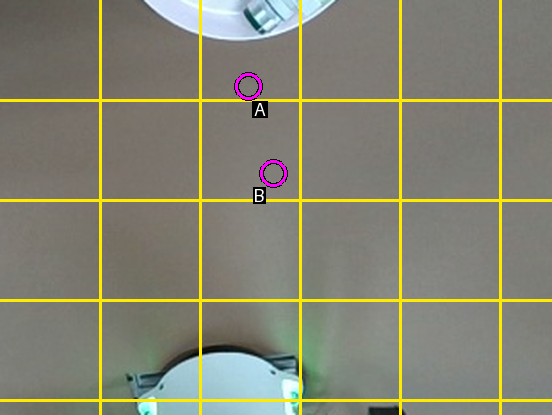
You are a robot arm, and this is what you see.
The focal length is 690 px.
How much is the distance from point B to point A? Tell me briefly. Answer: It's about 93mm.
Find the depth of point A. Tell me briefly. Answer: Maybe 559mm.
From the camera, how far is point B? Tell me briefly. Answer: Close to 619mm.
